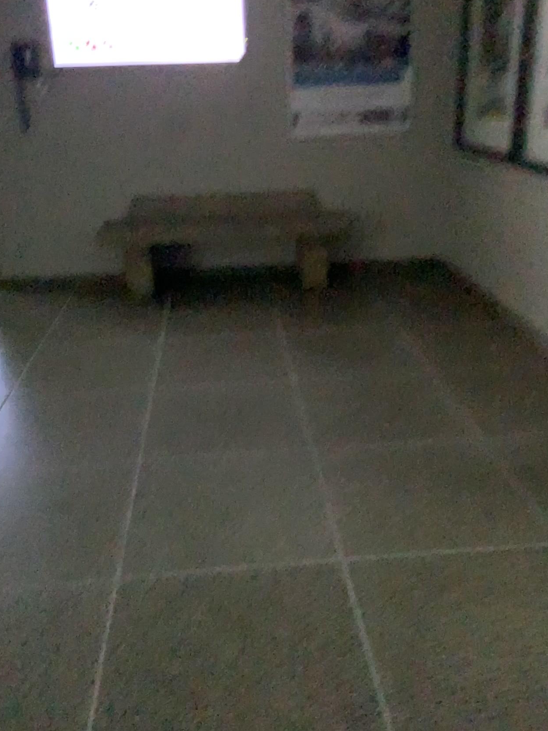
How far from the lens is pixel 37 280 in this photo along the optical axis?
490 centimetres

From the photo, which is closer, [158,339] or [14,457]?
[14,457]

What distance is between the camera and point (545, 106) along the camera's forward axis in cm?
354

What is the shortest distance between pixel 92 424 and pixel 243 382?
73 cm

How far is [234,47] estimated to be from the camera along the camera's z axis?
4.54 meters

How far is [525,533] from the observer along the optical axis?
2192 millimetres

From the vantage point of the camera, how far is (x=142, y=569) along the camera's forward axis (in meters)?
2.10

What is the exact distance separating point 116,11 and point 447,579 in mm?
4023

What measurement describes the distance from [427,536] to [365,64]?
11.8ft

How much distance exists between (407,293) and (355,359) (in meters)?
1.12

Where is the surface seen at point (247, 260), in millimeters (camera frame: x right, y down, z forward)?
(-184, -714, 4733)

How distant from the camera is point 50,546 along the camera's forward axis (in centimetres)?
222

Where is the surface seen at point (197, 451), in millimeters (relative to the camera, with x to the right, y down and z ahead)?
(-296, 334, 2721)

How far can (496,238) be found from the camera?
170 inches

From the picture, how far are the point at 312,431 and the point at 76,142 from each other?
3017 millimetres

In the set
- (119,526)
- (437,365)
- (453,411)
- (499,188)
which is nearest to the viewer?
(119,526)

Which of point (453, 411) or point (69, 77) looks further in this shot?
point (69, 77)

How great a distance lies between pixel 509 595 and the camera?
76.6 inches

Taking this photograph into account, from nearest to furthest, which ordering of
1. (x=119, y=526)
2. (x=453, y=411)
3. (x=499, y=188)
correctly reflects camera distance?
(x=119, y=526) → (x=453, y=411) → (x=499, y=188)

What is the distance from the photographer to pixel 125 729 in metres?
1.61

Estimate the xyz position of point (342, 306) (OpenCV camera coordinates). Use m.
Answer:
(0.42, -0.36, 4.24)

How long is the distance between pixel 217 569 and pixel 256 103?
3.57m

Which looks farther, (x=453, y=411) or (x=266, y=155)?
(x=266, y=155)
